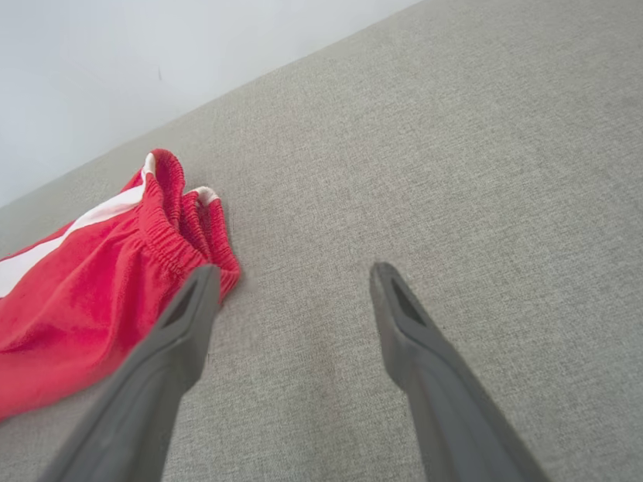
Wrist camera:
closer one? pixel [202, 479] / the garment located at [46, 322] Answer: Pixel [202, 479]
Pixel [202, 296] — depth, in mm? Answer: 96 mm
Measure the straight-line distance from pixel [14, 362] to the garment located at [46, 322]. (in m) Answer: 0.043 m
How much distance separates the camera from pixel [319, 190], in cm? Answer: 24.0 cm
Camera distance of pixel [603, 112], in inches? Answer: 8.4 in
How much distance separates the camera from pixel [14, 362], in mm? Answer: 228 mm
